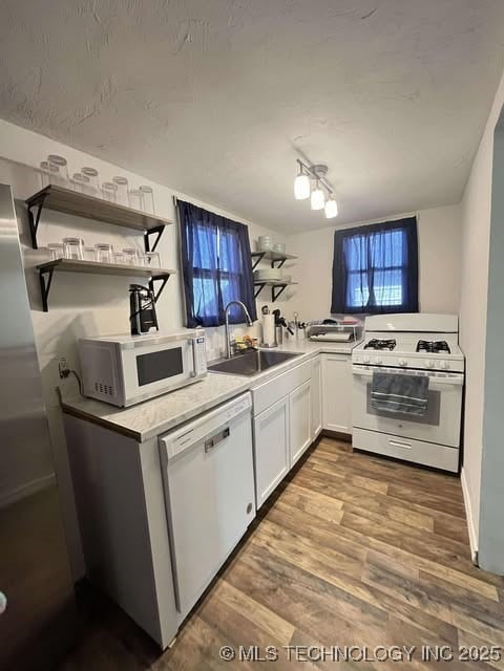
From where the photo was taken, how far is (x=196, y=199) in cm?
219

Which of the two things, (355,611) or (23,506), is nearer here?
(23,506)

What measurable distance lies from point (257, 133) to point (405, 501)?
2408 mm

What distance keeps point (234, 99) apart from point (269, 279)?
1.72 m

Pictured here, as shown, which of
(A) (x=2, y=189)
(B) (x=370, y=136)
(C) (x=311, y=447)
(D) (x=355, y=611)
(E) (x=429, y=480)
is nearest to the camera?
(A) (x=2, y=189)

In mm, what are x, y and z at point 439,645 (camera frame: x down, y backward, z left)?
(1233, -1096, -745)

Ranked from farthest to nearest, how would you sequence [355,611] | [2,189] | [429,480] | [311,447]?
[311,447] → [429,480] → [355,611] → [2,189]

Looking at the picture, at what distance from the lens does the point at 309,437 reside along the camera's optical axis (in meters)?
2.43

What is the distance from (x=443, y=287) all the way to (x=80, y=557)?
345 centimetres

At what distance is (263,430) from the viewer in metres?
1.74

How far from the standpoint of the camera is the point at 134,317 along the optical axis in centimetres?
140

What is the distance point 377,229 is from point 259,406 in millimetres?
2329

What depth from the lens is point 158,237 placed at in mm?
1680

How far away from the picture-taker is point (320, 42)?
2.97 ft

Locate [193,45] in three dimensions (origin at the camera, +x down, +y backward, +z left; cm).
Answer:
(-94, -89, 19)

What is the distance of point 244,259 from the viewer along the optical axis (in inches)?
103

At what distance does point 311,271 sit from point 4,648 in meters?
3.43

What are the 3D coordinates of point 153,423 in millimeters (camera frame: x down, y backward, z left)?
(336, -1058, 377)

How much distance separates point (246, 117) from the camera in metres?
1.26

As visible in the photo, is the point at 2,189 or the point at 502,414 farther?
the point at 502,414

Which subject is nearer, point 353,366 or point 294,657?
point 294,657

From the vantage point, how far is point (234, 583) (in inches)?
54.1

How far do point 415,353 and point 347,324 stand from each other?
2.95ft
